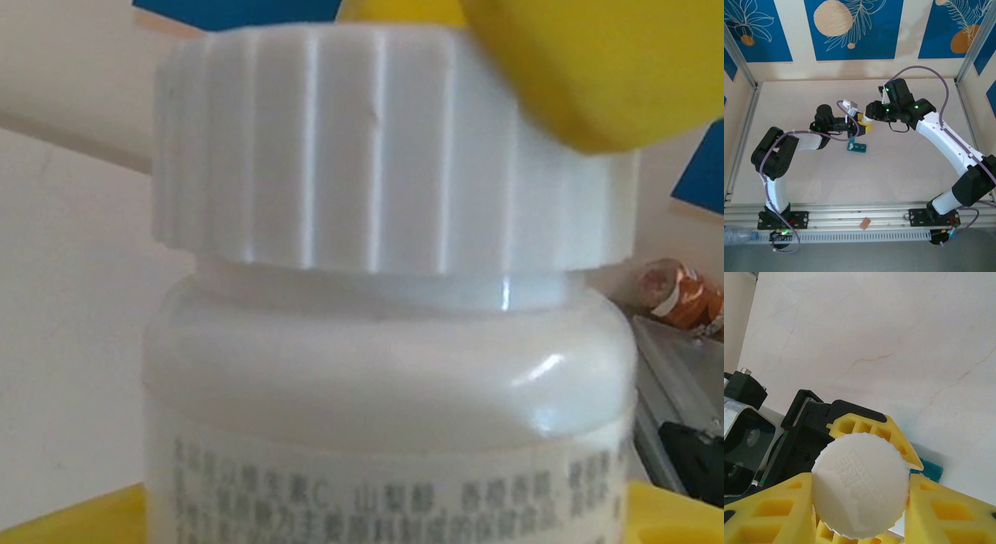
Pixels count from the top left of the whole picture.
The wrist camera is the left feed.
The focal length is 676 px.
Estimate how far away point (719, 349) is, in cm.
67.6
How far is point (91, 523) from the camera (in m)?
0.08
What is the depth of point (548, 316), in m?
0.06
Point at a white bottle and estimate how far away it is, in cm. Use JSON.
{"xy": [379, 421], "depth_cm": 5.5}
